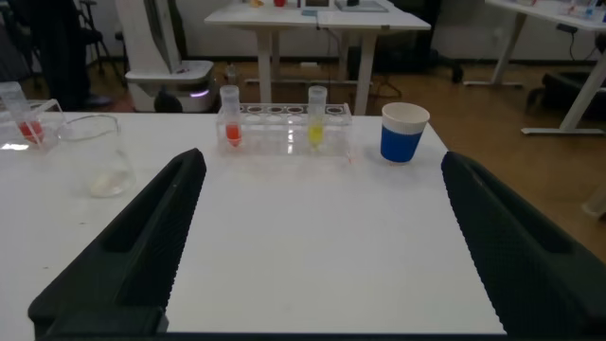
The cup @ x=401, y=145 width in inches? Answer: 2.5
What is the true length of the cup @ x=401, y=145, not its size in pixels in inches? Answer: 4.2
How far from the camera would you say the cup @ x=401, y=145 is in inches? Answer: 20.8
